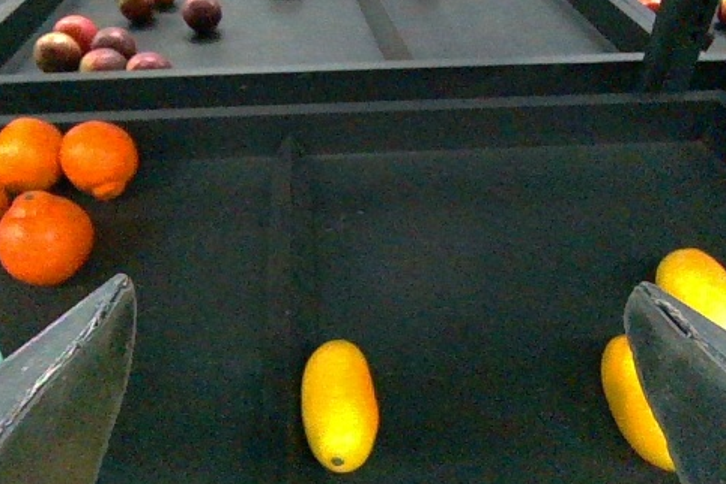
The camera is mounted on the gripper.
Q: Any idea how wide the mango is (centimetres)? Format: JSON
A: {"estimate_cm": 6.3}
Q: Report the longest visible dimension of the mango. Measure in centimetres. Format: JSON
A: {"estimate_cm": 10.7}
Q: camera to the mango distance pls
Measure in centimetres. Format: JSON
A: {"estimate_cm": 46.9}
